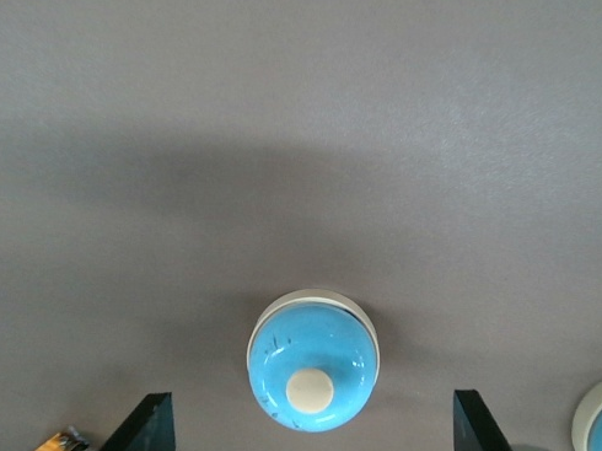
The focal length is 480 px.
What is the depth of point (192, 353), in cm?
23.8
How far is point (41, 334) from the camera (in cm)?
23.7
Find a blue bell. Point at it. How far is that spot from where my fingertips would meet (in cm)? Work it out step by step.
Where the fingertips would meet: pixel (313, 399), depth ≈ 16.4 cm
Blue bell: pixel (313, 360), depth ≈ 20.3 cm
Ahead = object depth - fingertip depth = 20.3 - 16.4 = 3.9 cm
Right of the fingertips ≈ -0.2 cm
Down from the fingertips ≈ -0.3 cm
Straight-line distance = sqrt(ahead^2 + right^2 + down^2) = sqrt(3.9^2 + (-0.2)^2 + (-0.3)^2) = 3.9 cm
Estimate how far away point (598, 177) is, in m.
0.222
